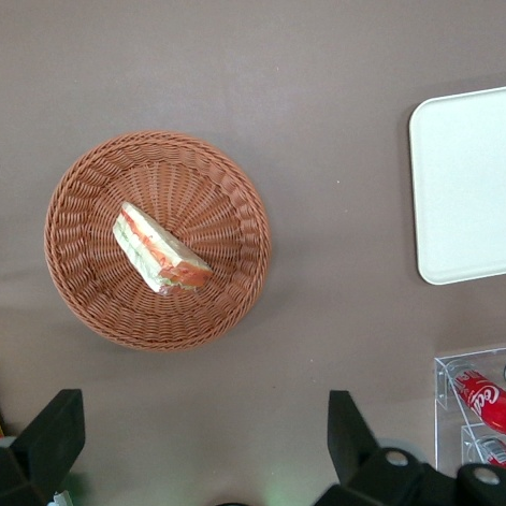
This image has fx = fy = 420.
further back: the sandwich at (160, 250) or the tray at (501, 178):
the tray
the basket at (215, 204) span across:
29.2 cm
